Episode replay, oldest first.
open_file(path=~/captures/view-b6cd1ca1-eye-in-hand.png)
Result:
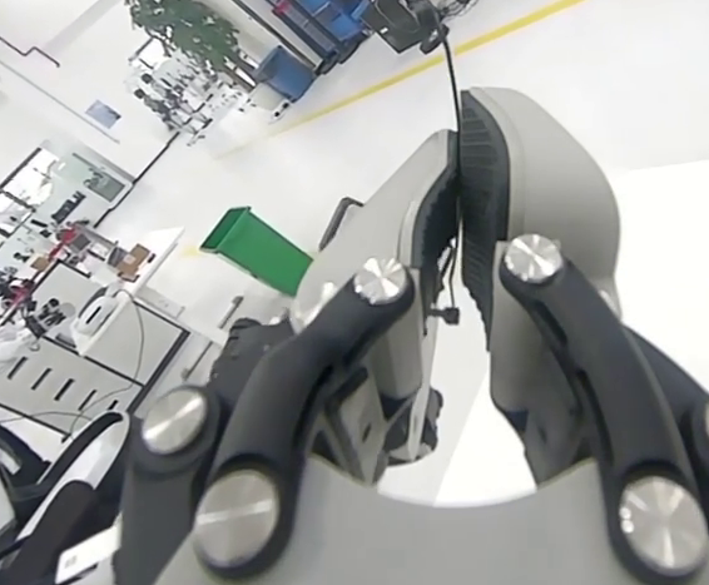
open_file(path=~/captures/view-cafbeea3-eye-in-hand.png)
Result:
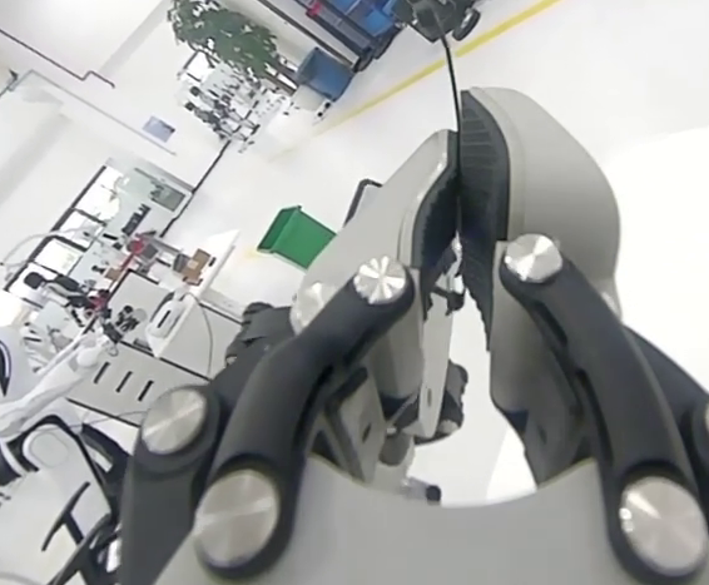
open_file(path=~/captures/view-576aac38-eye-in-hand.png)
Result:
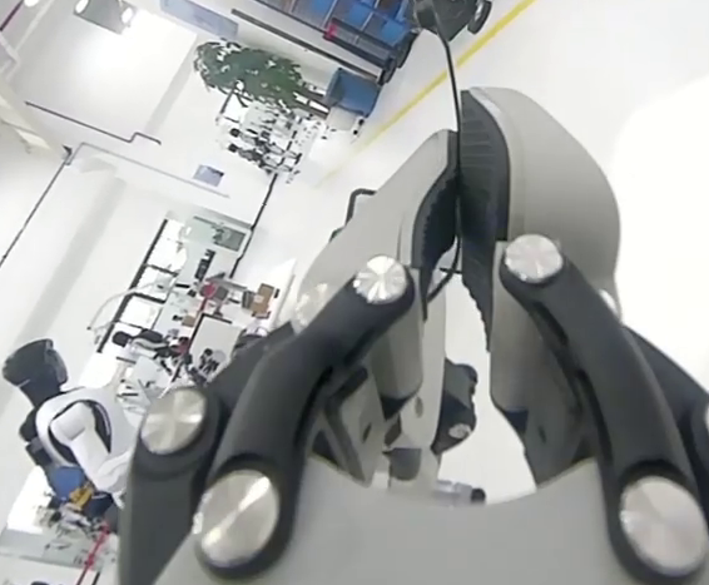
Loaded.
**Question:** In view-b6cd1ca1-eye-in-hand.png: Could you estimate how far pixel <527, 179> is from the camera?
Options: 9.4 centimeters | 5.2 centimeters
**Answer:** 9.4 centimeters

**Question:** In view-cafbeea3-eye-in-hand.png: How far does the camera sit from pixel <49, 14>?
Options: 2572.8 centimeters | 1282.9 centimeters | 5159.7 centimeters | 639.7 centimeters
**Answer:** 639.7 centimeters

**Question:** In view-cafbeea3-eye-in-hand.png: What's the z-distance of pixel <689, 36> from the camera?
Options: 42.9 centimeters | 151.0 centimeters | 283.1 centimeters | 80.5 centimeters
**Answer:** 151.0 centimeters

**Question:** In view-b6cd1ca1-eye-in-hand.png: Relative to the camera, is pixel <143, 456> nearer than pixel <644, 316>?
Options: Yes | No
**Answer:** Yes

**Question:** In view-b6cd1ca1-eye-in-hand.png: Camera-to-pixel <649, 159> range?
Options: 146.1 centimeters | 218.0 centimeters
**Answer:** 146.1 centimeters

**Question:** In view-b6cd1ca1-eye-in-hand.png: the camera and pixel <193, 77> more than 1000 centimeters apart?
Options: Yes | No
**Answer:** No

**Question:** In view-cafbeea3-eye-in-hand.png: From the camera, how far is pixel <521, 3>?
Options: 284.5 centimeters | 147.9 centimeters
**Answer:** 284.5 centimeters

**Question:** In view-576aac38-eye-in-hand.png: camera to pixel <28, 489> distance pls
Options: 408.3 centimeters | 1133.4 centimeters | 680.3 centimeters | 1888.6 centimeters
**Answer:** 680.3 centimeters

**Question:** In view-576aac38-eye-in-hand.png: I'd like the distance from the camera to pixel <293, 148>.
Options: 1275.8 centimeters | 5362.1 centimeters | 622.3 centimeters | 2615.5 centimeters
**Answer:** 622.3 centimeters

